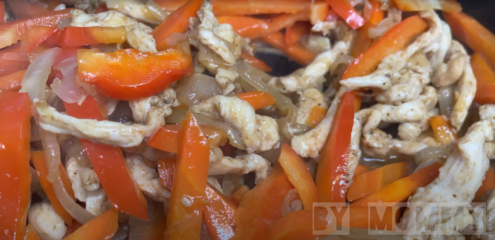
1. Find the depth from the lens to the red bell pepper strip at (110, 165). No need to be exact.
around 15 cm
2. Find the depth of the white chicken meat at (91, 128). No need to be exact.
around 15 cm
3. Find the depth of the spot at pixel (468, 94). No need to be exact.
around 20 cm
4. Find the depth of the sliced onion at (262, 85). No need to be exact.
around 20 cm
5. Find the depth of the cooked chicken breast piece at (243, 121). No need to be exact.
around 17 cm
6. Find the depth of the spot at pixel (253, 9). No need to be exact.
around 23 cm
